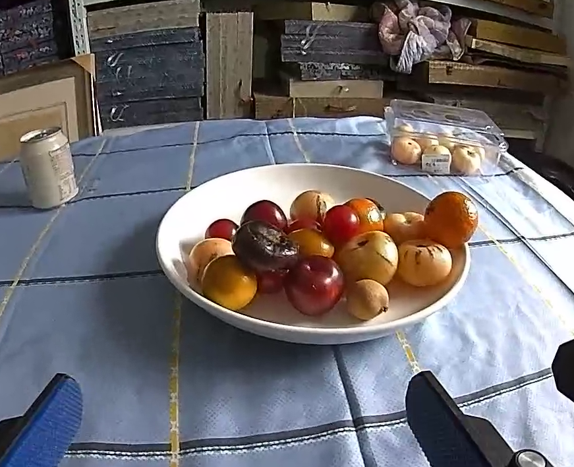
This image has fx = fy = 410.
<question>How long would a straight line from the drink can @ (47, 167) to pixel (209, 379) be in mm? Just the number.</question>
<answer>325</answer>
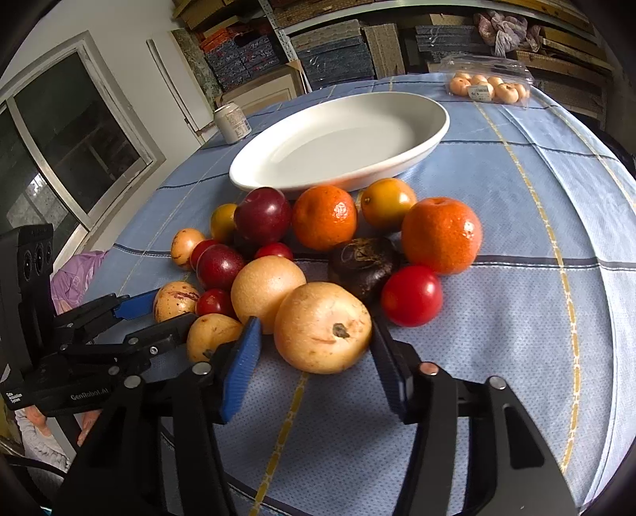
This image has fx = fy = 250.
<question>How long would a straight line from the dark brown fruit @ (364, 264) to pixel (339, 462) be in mm? Just the number.</question>
<answer>107</answer>
